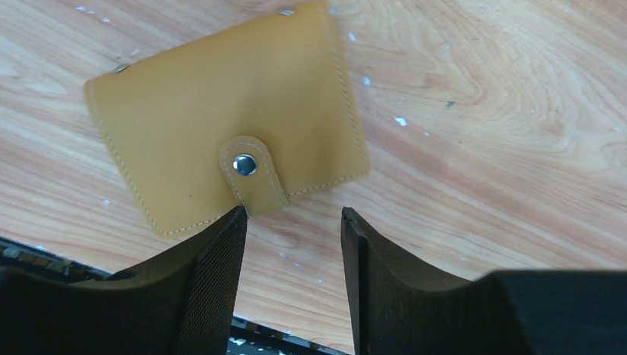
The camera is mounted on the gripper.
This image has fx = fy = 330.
So which is further, the wooden counter at (484, 106) or the flat mustard-yellow leather card holder at (231, 122)? Reply in plain English.
My answer is the wooden counter.
Is the spot at pixel (291, 156) at less than 30 cm from the camera? (yes/no)
yes
How far from the camera would you say the spot at pixel (551, 50) is in centimeters? Reply in plain English.
Looks like 16.2 cm.
Seen from the camera, which is farther off, the spot at pixel (425, 237) or the spot at pixel (364, 55)? Reply in plain English.
The spot at pixel (425, 237).
Quick one: depth of the spot at pixel (343, 11) in centimeters? Reply in plain English.
Maybe 14.6 cm.
From this vantage point, how far off is the spot at pixel (405, 121) in centimeters? Reply in plain English.
Approximately 16.4 cm.
